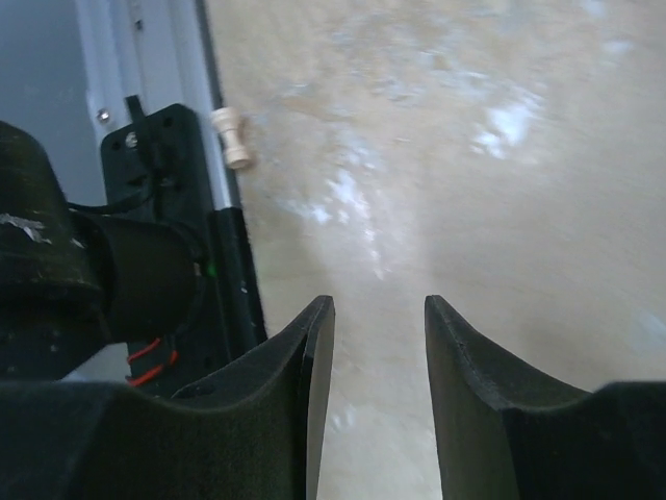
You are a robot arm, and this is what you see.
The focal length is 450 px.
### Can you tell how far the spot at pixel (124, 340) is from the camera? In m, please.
0.23 m.

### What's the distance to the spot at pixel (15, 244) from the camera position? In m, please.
Depth: 0.15 m.

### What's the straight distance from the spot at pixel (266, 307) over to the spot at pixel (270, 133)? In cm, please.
Best guess: 10 cm.

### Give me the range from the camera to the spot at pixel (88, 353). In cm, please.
Somewhere near 18 cm.

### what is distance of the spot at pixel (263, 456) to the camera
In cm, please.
Roughly 6 cm.

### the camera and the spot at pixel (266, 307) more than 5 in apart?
Yes

